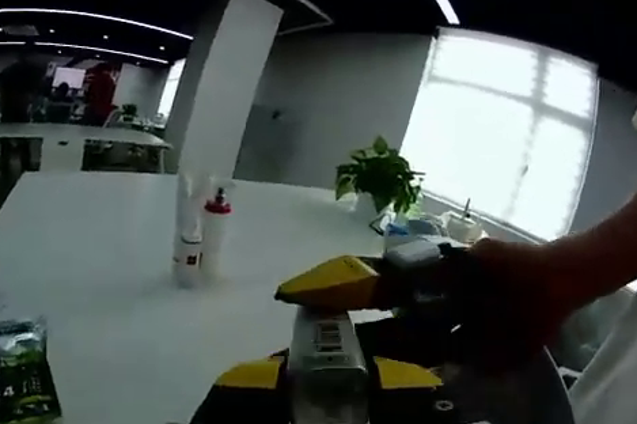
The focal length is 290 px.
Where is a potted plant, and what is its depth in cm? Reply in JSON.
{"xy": [379, 174], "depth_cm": 120.5}
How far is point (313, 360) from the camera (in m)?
0.088
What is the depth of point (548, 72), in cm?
175.4
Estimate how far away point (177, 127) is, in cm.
260.2
